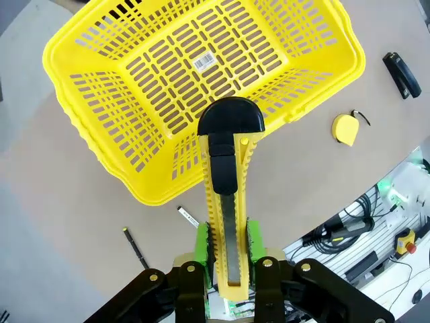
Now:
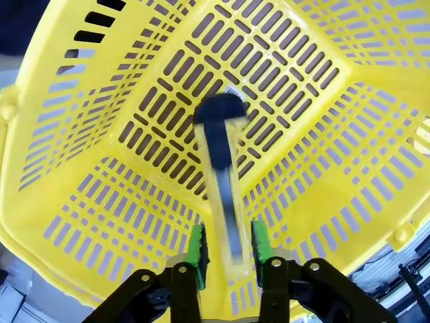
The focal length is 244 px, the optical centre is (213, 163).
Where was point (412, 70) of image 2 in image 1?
[319, 51]
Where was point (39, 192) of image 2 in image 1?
[78, 55]
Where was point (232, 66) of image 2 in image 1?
[214, 41]
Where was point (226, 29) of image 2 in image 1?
[217, 20]
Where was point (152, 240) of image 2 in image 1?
[129, 123]
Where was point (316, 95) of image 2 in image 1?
[262, 74]
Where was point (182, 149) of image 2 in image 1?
[166, 84]
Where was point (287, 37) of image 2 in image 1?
[252, 34]
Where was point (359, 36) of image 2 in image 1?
[292, 34]
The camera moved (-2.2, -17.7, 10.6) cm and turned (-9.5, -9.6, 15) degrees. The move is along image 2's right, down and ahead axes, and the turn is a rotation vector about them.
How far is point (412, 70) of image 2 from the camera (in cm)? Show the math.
In image 1: (319, 51)
Lens distortion: too large to triangulate
Depth by eye ~ 14.9 cm
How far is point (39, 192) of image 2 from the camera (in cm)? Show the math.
In image 1: (78, 55)
Lens distortion: too large to triangulate
Depth by eye ~ 18.1 cm
